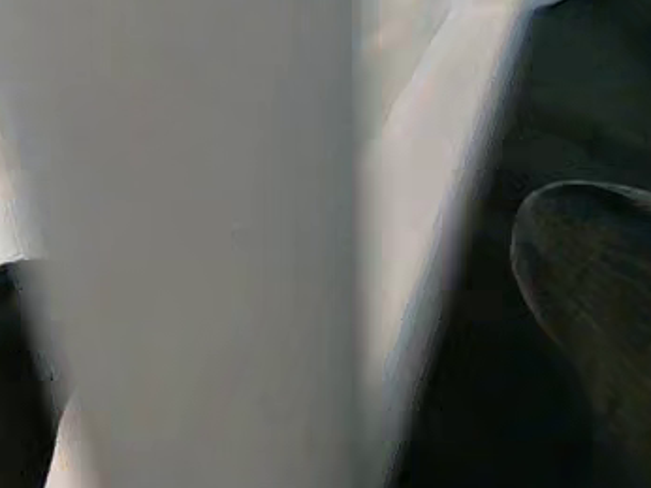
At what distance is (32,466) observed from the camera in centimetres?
7.8

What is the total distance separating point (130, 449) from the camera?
7.9 cm

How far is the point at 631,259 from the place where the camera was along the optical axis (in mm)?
80

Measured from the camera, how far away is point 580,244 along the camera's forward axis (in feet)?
0.284

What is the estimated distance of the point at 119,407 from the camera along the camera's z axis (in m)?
0.076

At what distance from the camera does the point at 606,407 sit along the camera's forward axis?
84 mm

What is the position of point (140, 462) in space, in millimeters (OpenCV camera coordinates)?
(-19, 23, 80)

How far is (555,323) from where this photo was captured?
0.095 meters

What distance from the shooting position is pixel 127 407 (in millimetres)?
76

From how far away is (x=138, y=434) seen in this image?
78mm

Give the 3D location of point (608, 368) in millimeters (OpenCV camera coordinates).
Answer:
(28, 12, 82)

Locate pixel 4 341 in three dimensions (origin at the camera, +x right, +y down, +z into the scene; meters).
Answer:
(-0.031, 0.009, 0.071)
